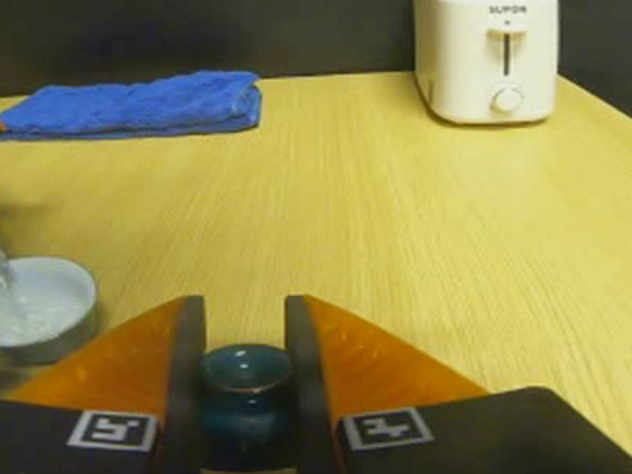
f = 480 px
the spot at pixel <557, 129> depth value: 44.3 cm
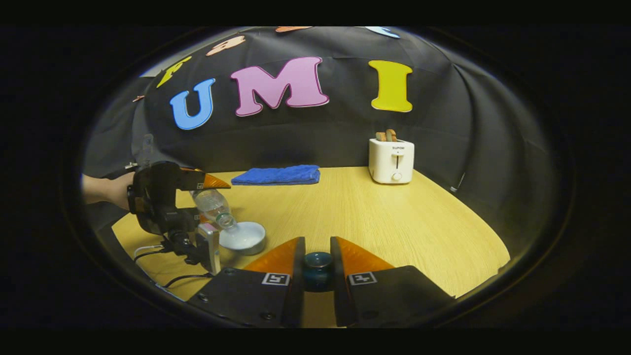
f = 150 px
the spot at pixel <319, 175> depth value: 56.2 cm
